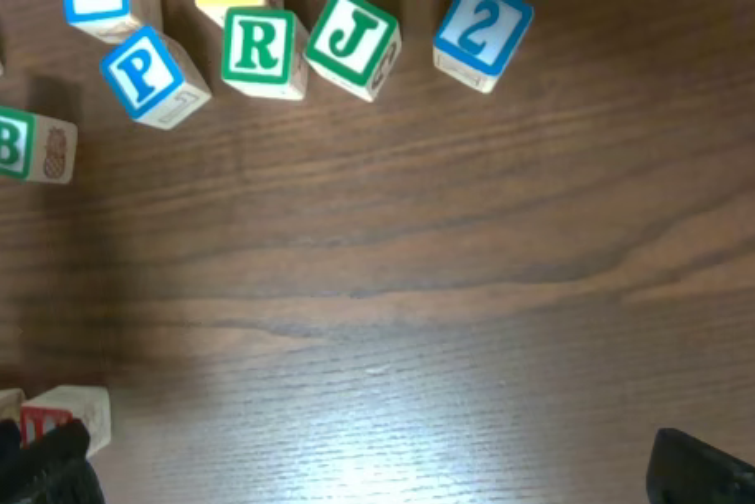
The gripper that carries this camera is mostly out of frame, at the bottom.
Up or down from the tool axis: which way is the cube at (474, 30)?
up

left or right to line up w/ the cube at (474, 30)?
right

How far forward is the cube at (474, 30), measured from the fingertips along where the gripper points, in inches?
approximately 6 inches

